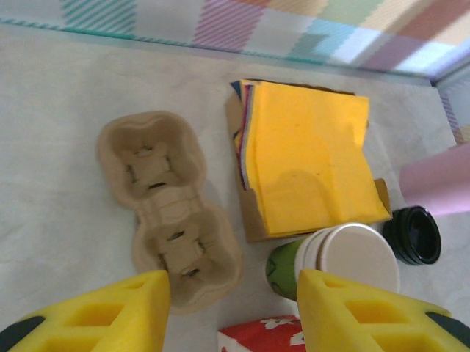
Operator: Of the gripper's right or left sides in the wrist camera view, which one lacks the pulp carrier?
Robot: Right.
Operator: Which half of the frame is the worse place to drop a tool that must not touch the pulp carrier, left or right?
Robot: Left.
